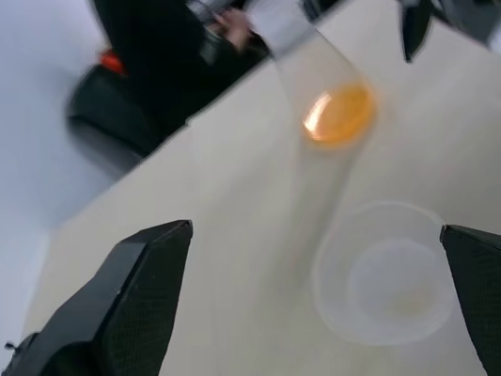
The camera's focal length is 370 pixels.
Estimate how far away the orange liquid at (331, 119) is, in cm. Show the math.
True size ≈ 9.1 cm
Edges: (306, 129), (373, 103)
Size in the image = √((373 - 306)² + (129 - 103)²) = 72 px
Distance from the camera = focal length · true size / size in the image = 370 · 9.1 / 72 = 46.8 cm
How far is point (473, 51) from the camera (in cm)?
42.4
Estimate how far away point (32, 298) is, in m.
0.705
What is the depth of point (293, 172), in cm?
48.0
